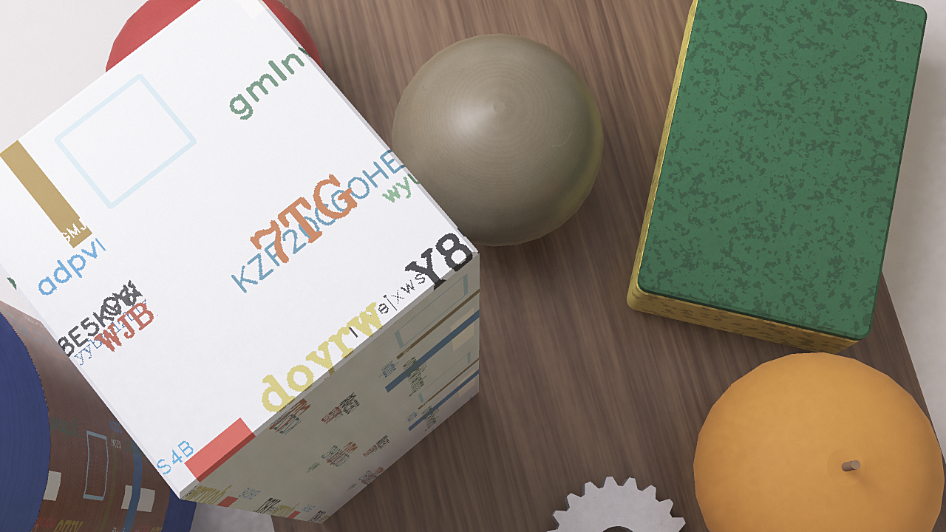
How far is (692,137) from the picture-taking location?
0.423m

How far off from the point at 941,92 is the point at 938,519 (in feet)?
0.475

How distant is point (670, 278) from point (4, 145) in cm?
23.1

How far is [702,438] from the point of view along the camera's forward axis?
404mm

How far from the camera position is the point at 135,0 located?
1.554 ft

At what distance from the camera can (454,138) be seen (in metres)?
0.397

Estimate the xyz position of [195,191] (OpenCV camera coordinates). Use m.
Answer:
(-0.049, -0.013, 0.239)

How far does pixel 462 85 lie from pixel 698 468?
0.133 metres

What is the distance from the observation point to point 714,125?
42.4 centimetres

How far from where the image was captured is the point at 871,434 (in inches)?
14.82

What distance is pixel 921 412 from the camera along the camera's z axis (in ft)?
1.295

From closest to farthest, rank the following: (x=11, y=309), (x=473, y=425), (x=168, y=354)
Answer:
1. (x=168, y=354)
2. (x=11, y=309)
3. (x=473, y=425)

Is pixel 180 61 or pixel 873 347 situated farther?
pixel 873 347

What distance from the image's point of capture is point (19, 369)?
0.278m

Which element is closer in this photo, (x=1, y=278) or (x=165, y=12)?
(x=165, y=12)

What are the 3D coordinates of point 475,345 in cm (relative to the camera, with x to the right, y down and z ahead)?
(0.1, 2.0, 33.9)

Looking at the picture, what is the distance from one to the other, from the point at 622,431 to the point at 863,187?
109 mm
